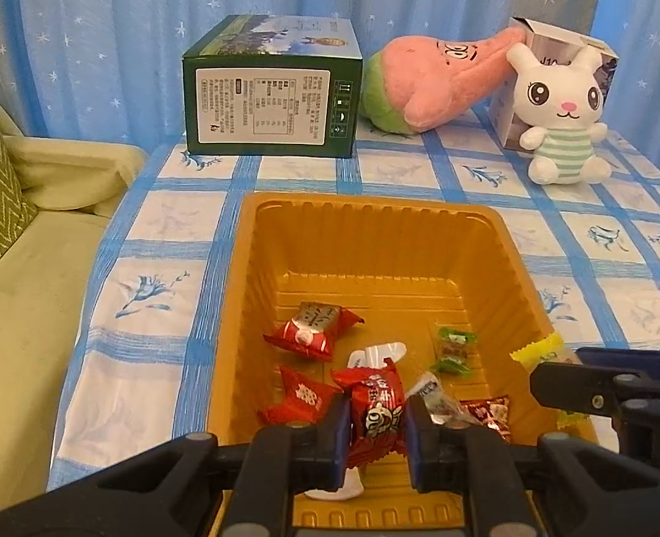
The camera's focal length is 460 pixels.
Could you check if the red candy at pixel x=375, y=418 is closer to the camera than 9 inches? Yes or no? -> yes
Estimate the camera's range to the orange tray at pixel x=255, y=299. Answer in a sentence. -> It's 12.2 inches away.
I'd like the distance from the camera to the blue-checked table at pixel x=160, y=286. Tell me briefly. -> 14.5 inches from the camera.
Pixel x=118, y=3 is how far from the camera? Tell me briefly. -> 32.3 inches.
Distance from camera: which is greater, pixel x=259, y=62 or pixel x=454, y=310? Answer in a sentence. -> Pixel x=259, y=62 is further away.
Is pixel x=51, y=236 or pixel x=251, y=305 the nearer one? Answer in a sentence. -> Pixel x=251, y=305 is in front.
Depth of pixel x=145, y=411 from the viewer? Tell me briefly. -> 11.2 inches.
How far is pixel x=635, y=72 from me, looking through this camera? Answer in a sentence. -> It's roughly 27.0 inches from the lens.
